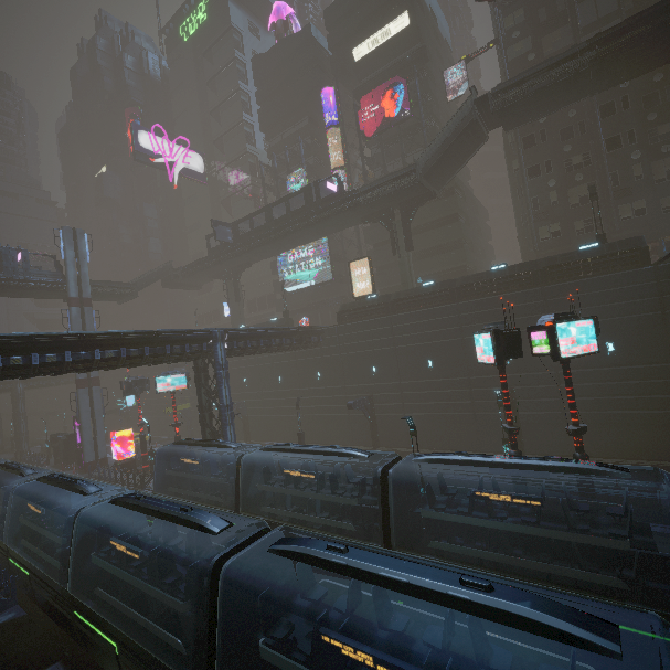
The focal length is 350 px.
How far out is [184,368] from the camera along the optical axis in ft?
164

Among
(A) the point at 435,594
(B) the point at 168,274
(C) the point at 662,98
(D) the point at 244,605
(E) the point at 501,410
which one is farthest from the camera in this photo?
(B) the point at 168,274

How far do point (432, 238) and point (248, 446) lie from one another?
31.6 metres

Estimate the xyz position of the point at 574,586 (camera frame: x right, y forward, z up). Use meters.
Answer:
(7.19, 10.59, -7.56)

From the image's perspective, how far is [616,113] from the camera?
29.9 m

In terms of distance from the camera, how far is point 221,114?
6840cm

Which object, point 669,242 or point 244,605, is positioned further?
point 669,242

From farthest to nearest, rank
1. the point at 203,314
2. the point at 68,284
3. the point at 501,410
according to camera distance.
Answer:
1. the point at 203,314
2. the point at 68,284
3. the point at 501,410

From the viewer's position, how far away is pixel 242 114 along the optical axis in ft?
210

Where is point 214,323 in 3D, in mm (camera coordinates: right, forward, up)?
(-24080, 70658, 2211)

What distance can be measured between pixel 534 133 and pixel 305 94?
1265 inches

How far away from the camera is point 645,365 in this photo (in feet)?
71.9

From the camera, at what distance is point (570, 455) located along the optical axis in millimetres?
24655

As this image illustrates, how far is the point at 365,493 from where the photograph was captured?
49.6ft

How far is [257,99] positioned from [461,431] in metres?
56.7

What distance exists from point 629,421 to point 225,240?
4189 cm

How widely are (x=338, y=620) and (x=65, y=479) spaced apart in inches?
574

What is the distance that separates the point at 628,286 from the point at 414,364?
50.8 feet

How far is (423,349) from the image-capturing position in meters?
30.1

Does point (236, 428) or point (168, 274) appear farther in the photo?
point (168, 274)

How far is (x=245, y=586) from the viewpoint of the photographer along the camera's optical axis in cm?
837

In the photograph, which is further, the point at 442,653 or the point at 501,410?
the point at 501,410

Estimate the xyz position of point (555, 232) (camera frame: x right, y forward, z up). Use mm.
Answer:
(20477, 32770, 9529)
